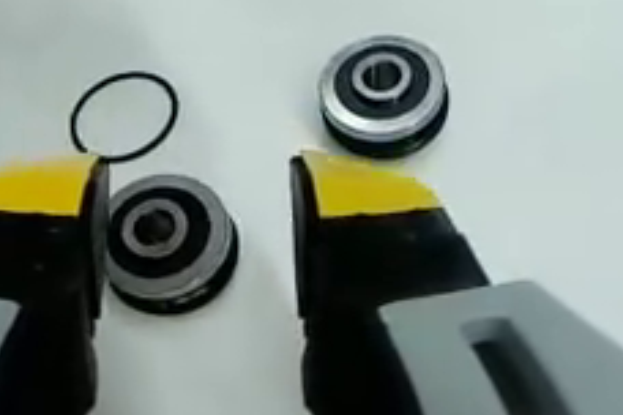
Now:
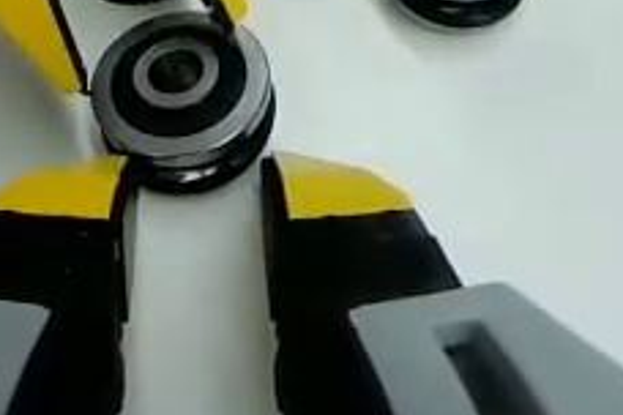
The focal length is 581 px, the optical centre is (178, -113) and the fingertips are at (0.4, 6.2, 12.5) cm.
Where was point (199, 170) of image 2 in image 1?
[178, 299]
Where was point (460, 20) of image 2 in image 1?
[393, 152]
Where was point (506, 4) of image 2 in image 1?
[432, 130]
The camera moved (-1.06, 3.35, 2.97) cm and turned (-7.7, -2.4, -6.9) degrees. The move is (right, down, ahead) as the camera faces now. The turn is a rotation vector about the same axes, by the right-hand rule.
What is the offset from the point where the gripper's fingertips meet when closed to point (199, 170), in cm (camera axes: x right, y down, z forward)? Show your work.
Match in image 1: (178, 299)
Lens distortion: too large to triangulate
Depth by eye ≈ 11.3 cm
Right of the camera ≈ 0.5 cm
Down from the camera ≈ 6.0 cm
Offset = (right, down, depth) - fingertips = (0.5, 6.0, 11.3) - (0.4, 6.2, 12.5) = (0.1, -0.2, -1.2) cm
Would closing now pinch that exact spot? yes
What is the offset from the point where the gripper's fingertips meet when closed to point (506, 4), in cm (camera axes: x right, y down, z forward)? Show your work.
Match in image 1: (432, 130)
Lens distortion: too large to triangulate
Depth by eye ≈ 13.3 cm
Right of the camera ≈ 8.6 cm
Down from the camera ≈ 3.1 cm
Offset = (right, down, depth) - fingertips = (8.6, 3.1, 13.3) - (0.4, 6.2, 12.5) = (8.2, -3.1, 0.8) cm
Would closing now pinch that exact spot? no
